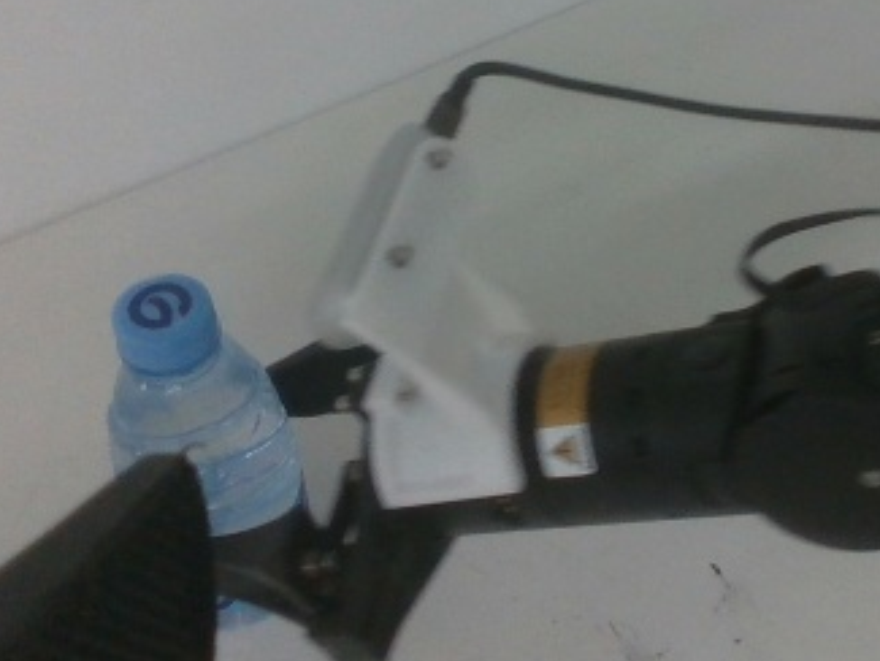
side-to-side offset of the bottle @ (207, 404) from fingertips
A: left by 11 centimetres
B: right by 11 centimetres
A
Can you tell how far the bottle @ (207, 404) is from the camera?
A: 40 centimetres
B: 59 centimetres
A
